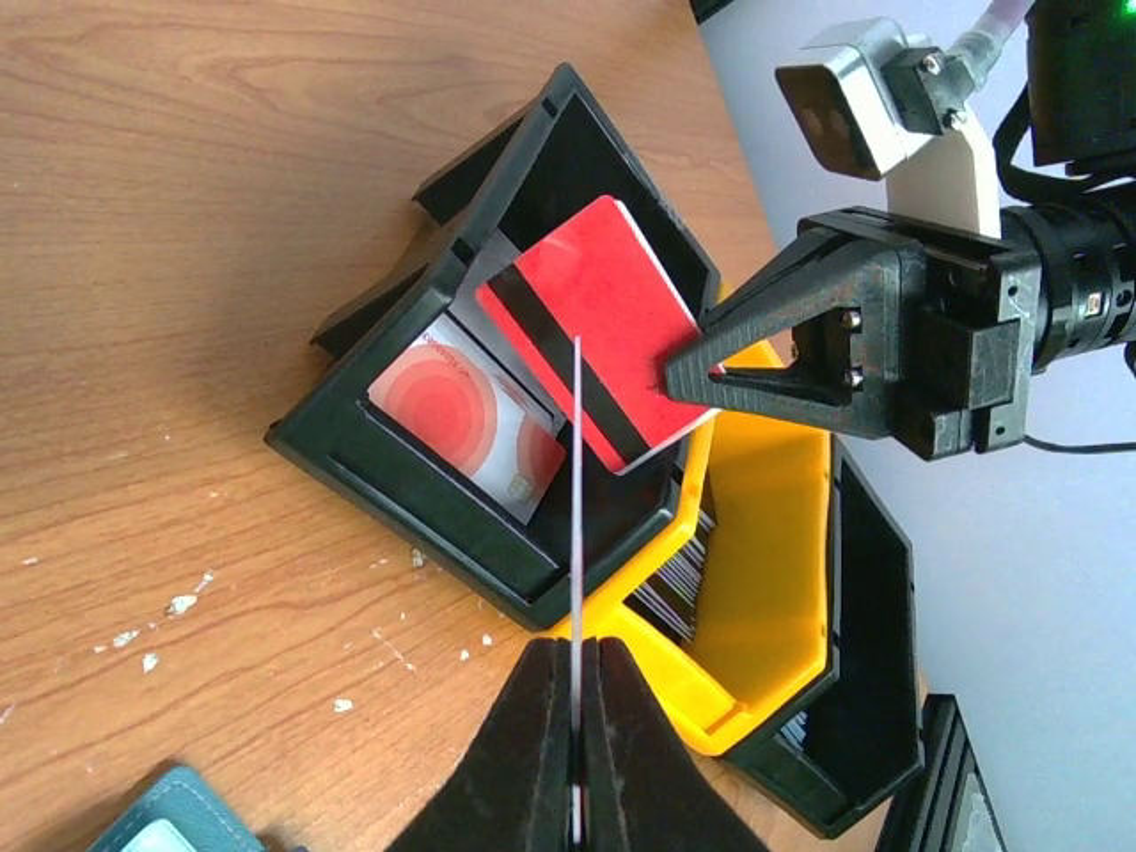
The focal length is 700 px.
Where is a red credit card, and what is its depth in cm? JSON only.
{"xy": [593, 284], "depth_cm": 22.5}
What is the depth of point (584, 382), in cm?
24.1
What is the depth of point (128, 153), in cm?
21.3
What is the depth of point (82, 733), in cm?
16.7
